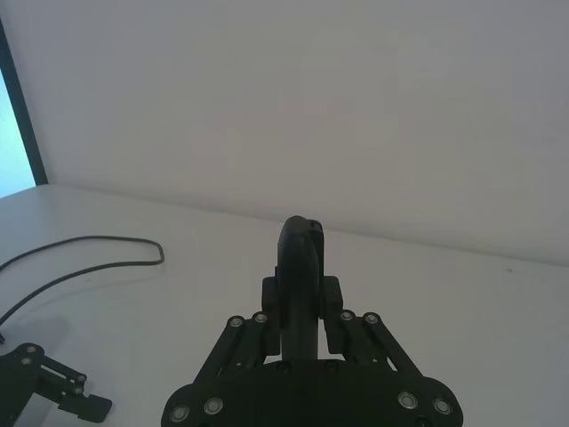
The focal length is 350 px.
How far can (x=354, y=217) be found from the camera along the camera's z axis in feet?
1.927

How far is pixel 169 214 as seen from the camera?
0.615 m

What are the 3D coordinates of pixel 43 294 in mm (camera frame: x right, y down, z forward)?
(-284, 94, 405)

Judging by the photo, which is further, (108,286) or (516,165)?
(516,165)

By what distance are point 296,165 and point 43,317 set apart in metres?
0.396

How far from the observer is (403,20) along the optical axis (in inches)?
17.75

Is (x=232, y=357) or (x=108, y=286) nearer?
(x=232, y=357)

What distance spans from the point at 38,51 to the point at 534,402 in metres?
0.882

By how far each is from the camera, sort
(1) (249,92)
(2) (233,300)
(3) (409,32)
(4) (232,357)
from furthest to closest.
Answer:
(1) (249,92) → (3) (409,32) → (2) (233,300) → (4) (232,357)

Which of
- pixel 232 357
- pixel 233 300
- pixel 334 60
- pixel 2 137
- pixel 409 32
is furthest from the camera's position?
pixel 2 137

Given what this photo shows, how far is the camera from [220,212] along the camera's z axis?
659mm

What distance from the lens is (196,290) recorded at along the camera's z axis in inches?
16.58

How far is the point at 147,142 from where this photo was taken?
650 millimetres

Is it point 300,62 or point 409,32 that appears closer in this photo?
point 409,32

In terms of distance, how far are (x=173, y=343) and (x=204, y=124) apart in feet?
1.253

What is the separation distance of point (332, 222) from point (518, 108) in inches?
12.27

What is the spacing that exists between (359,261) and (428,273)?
9.3 centimetres

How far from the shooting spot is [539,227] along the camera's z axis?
1.662 ft

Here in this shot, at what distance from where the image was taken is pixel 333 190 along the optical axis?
1.900ft

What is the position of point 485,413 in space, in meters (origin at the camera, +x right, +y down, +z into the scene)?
(0.167, 0.167, 0.289)

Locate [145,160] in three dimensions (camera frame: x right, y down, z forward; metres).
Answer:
(-0.270, -0.102, 0.668)

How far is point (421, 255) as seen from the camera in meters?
0.512

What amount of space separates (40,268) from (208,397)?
0.457 meters
